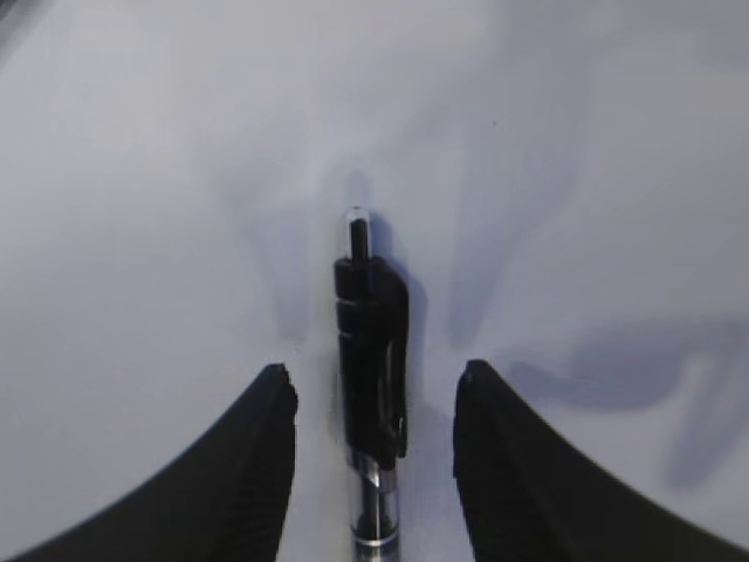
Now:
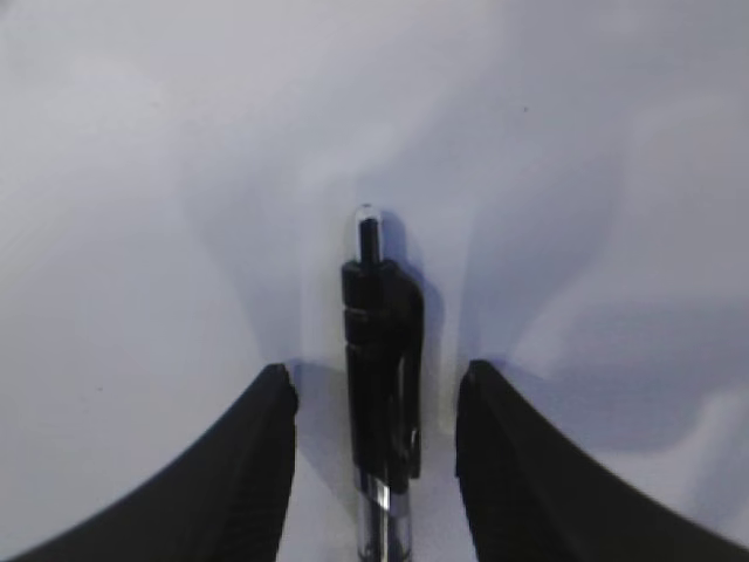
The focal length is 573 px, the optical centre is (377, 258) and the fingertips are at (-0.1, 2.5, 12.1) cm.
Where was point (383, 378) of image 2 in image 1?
[373, 364]
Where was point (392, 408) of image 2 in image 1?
[381, 390]
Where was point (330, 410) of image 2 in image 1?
[324, 393]
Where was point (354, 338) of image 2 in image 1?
[346, 327]
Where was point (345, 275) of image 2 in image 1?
[338, 270]
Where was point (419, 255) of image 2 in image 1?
[404, 252]
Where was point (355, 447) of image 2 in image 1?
[347, 429]
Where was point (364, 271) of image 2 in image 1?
[354, 266]
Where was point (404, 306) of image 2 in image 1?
[391, 298]
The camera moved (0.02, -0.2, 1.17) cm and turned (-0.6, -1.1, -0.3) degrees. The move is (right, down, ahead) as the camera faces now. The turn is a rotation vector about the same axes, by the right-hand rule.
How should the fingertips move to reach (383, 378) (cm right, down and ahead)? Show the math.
Same point in image 1: (373, 364)
Lens distortion: small
Without the rotation = (373, 364) rotated by (0.6, 1.1, 0.3) degrees = (383, 358)
Shift in y = 358 - 378 = -20 px
Pixels from centre = 358 - 258 = 100 px
Depth = (focal length * move down - pixels from centre * move ahead) / shift = (573 * (-0.2) - 100 * 1.17) / (-20) = (-114.6 - 117) / (-20) = -231.6 / (-20) = 11.6 cm
Right of the camera = (x - centre x) * depth / focal length = (383 - 377) * 11.6 / 573 = 0.1 cm
Down from the camera = (y - centre y) * depth / focal length = (378 - 258) * 11.6 / 573 = 2.4 cm
Offset = (right, down, depth) - fingertips = (0.1, 2.4, 11.6) - (-0.1, 2.5, 12.1) = (0.2, -0.1, -0.5) cm
Between the fingers? yes
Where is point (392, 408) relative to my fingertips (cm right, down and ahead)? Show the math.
Same point in image 1: (381, 390)
Lens distortion: small
Without the rotation = (381, 390) rotated by (0.6, 1.1, 0.3) degrees = (391, 384)
Shift in y = 384 - 408 = -24 px
Pixels from centre = 384 - 258 = 126 px
Depth = (focal length * move down - pixels from centre * move ahead) / shift = (573 * (-0.2) - 126 * 1.17) / (-24) = (-114.6 - 147.42) / (-24) = -262.02 / (-24) = 10.9 cm
Right of the camera = (x - centre x) * depth / focal length = (392 - 377) * 10.9 / 573 = 0.3 cm
Down from the camera = (y - centre y) * depth / focal length = (408 - 258) * 10.9 / 573 = 2.9 cm
Offset = (right, down, depth) - fingertips = (0.3, 2.9, 10.9) - (-0.1, 2.5, 12.1) = (0.4, 0.4, -1.2) cm
Between the fingers? yes
